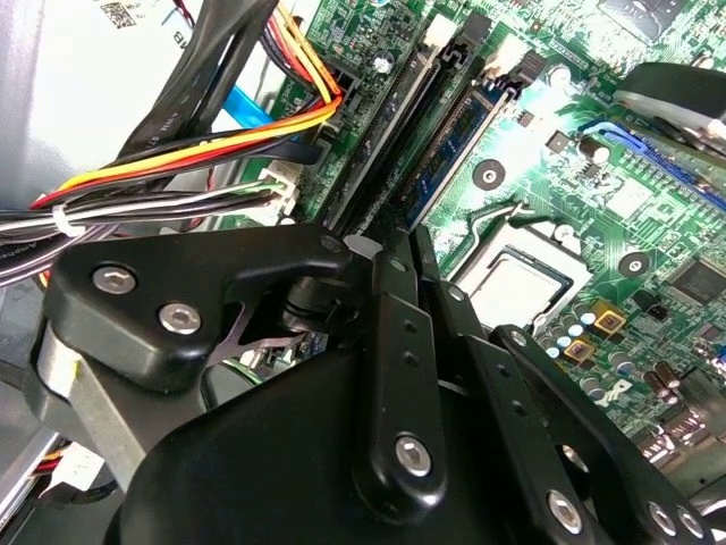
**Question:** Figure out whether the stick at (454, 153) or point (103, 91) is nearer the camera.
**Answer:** the stick at (454, 153)

